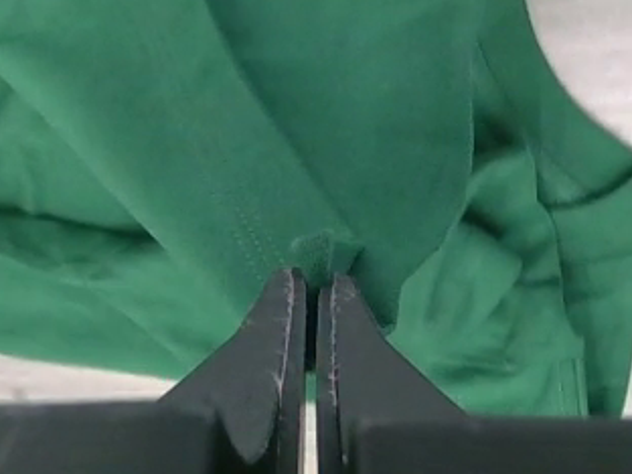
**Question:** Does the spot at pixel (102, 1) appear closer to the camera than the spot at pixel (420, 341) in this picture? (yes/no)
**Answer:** Yes.

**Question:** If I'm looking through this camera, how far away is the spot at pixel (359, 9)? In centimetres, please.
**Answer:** It's 24 cm away.

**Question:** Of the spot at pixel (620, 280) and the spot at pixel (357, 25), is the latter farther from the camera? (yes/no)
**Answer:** No.

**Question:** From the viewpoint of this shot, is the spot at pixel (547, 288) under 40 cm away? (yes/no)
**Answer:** Yes.

